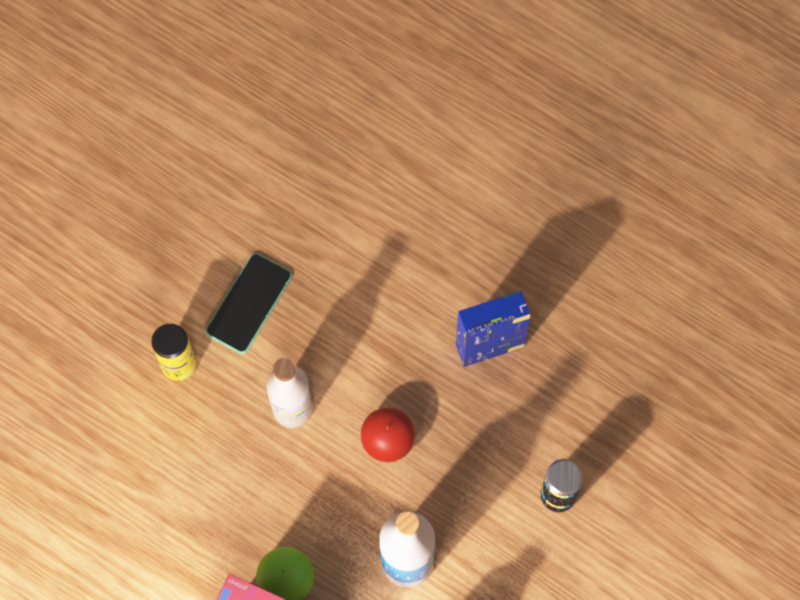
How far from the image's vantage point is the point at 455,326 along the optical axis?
3131 mm

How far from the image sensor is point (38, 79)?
127.98 inches

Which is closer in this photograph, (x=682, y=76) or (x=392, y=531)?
(x=392, y=531)

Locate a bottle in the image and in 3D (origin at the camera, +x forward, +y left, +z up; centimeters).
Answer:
(407, 549), at (280.8, -1.0, -33.7)

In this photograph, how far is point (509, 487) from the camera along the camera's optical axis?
306.0 centimetres

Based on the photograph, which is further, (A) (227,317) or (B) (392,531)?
(A) (227,317)

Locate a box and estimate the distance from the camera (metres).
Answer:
(492, 328), 2.955 metres

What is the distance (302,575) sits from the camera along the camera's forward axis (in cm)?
295.5

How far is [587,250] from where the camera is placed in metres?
3.165

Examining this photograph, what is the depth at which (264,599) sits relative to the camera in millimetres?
2806

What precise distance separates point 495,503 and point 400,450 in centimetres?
16.5

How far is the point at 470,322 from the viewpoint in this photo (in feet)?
9.665

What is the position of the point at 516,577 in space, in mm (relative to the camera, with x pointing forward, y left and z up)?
(3021, -169, -403)

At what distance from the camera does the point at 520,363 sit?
3114 millimetres

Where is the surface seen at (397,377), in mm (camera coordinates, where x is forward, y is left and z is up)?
(3109, 4, -116)

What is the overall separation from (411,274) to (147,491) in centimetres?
51.3

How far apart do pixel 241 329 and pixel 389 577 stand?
439 mm

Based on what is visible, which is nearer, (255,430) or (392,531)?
(392,531)

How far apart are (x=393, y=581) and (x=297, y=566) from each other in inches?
5.78
